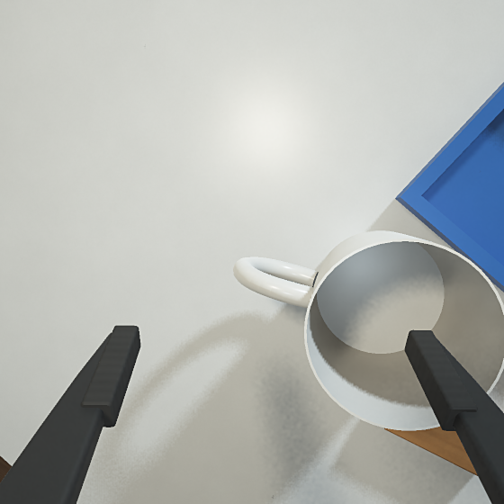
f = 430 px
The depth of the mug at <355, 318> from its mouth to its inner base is 9.3 centimetres.
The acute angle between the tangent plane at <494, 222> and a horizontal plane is 0 deg.
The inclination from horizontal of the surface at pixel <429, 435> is 0 deg.
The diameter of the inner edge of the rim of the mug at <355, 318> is 7.5 centimetres.
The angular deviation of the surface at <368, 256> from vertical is 90 deg.
